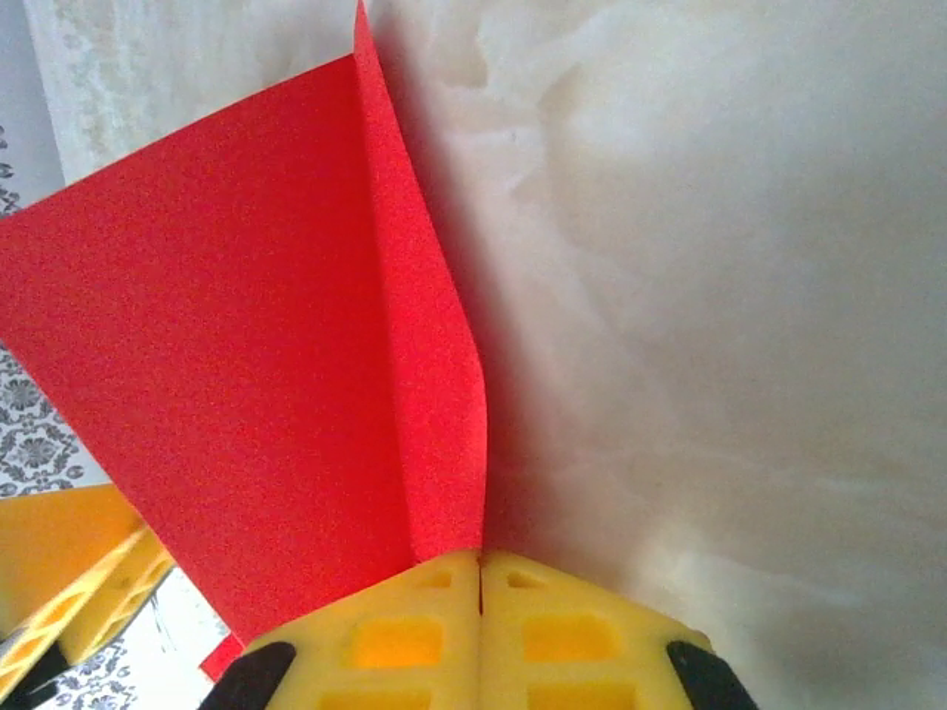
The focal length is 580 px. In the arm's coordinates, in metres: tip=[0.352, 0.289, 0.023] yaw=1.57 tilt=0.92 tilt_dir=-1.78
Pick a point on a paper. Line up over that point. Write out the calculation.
Paper: at (252, 340)
Going straight down, the gripper lands at: (530, 554)
Gap right in the picture: about -0.046 m
Gap up in the picture: about 0.033 m
Picture right, in the arm's axes = (cos(yaw), sin(yaw)) = (cos(1.57), sin(1.57)) = (0.001, 1.000)
Picture up, in the arm's axes = (-sin(yaw), cos(yaw)) = (-1.000, 0.001)
Move = gap right * picture right + gap up * picture up = -0.046 * (0.001, 1.000) + 0.033 * (-1.000, 0.001) = (-0.033, -0.046) m
Target = tip + move = (0.352, 0.289) + (-0.033, -0.046) = (0.319, 0.243) m
Length of the move = sqrt((-0.033)^2 + (-0.046)^2) = 0.057 m
Lined up before the move (within 0.02 m)? 0.057 >= 0.02, so no
